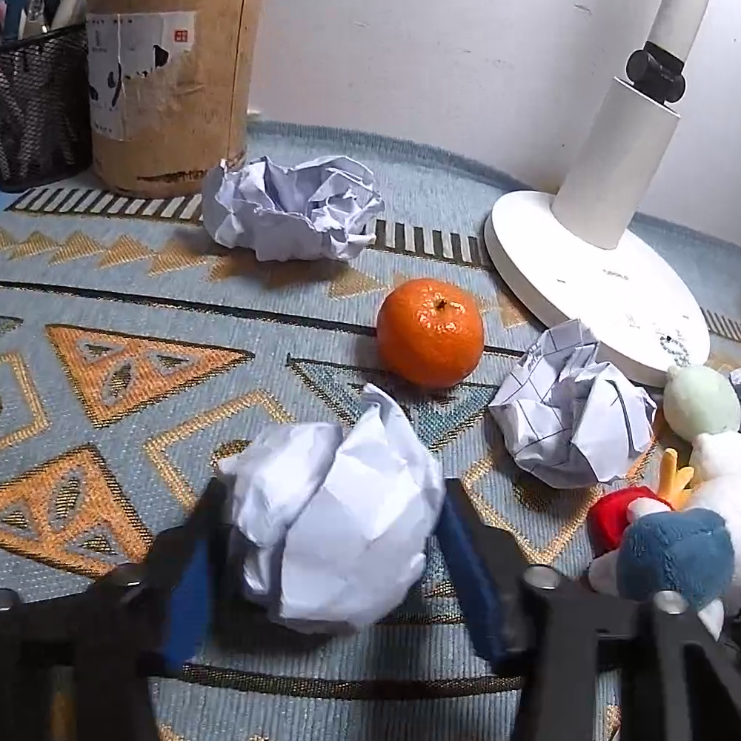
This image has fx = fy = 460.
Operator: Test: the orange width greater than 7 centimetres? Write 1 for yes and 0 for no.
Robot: 0
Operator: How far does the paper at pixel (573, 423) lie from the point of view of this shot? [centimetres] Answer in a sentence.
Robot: The distance between the camera and the paper at pixel (573, 423) comes out to 12.6 centimetres.
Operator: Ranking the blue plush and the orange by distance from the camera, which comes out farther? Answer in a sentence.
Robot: Between the blue plush and the orange, the object deeper in the scene is the orange.
